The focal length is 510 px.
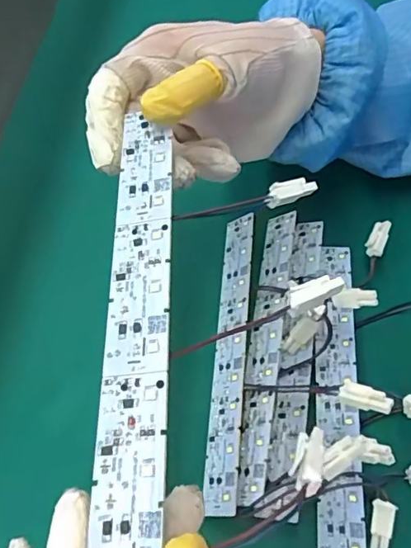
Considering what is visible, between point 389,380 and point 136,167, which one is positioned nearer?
point 136,167

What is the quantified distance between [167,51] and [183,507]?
20.4 cm

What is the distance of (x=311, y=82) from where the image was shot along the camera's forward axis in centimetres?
27.7

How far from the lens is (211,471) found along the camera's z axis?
0.286 metres

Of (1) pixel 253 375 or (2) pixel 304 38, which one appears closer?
(2) pixel 304 38

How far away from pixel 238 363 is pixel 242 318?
0.096 feet

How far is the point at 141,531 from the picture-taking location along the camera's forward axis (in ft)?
0.498

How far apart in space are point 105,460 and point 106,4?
1.539ft

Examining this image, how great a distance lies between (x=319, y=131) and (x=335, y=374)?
0.147 m

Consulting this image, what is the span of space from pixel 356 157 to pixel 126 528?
0.303 m

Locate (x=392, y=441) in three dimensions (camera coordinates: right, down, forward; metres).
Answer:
(0.107, 0.096, 0.297)

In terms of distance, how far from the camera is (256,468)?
0.279 m

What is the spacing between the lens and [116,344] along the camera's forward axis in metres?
0.184

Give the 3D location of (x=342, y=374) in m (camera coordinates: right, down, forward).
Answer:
(0.084, 0.061, 0.314)

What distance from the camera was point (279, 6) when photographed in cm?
31.7

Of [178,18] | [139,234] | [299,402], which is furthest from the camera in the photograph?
[178,18]

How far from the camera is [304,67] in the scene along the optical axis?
26.9 centimetres

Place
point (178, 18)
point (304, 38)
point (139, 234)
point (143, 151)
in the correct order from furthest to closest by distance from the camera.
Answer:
point (178, 18), point (304, 38), point (143, 151), point (139, 234)

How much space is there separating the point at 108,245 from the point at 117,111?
0.197m

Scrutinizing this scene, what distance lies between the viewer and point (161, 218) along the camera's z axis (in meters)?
0.208

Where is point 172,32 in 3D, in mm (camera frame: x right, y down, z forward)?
(-17, -121, 252)

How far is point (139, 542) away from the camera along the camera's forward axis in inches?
5.92

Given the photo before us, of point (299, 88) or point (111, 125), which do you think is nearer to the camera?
point (111, 125)
